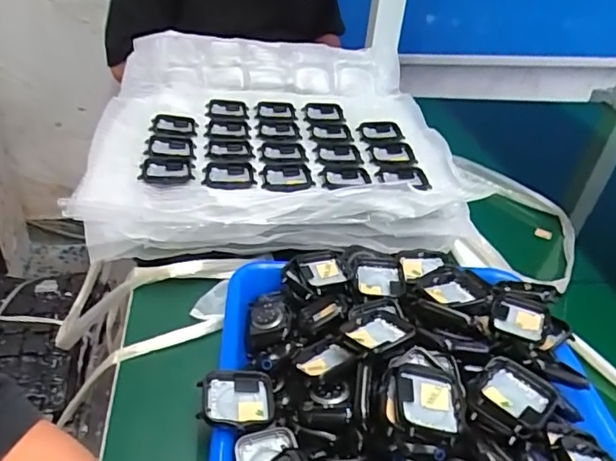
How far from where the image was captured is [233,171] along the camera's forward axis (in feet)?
1.602

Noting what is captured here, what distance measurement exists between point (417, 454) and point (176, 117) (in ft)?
1.391

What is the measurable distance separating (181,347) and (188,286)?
0.256 ft

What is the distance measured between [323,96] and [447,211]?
28.0cm

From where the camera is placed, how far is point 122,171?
46.2 cm

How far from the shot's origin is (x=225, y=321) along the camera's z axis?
1.352ft

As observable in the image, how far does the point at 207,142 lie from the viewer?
0.536m

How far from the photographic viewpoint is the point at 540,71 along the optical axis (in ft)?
4.824

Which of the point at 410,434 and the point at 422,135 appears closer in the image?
the point at 410,434

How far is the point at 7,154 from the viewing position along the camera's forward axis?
151.3 centimetres

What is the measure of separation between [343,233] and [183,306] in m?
0.157

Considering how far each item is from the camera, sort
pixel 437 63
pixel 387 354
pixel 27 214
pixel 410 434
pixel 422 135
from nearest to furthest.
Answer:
pixel 410 434 → pixel 387 354 → pixel 422 135 → pixel 437 63 → pixel 27 214

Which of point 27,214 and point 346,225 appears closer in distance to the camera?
point 346,225

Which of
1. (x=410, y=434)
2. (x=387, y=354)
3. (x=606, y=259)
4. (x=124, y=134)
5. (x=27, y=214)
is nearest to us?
(x=410, y=434)

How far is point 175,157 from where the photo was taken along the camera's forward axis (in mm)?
497

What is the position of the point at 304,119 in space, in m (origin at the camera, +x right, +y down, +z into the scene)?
(-0.004, -0.125, 0.592)

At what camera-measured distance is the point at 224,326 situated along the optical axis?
412 mm

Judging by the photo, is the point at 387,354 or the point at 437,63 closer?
the point at 387,354

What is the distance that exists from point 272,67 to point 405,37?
66.1 cm

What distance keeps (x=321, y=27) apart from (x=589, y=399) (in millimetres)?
1143

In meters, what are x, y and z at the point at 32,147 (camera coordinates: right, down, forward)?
(-0.811, -0.244, 1.494)

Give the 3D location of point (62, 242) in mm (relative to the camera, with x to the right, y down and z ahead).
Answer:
(-773, 38, 1607)

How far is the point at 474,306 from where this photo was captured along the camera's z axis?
37.4 centimetres
